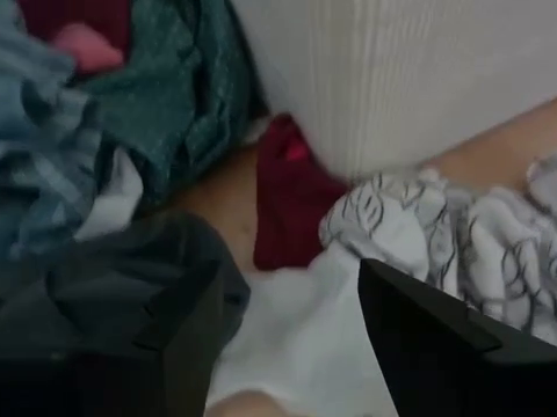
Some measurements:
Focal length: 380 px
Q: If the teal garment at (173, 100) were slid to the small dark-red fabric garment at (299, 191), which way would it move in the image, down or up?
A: Down.
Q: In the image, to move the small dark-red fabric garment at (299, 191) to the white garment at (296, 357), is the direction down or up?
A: Down.
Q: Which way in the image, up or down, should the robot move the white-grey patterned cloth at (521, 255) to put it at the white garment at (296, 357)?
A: Down.
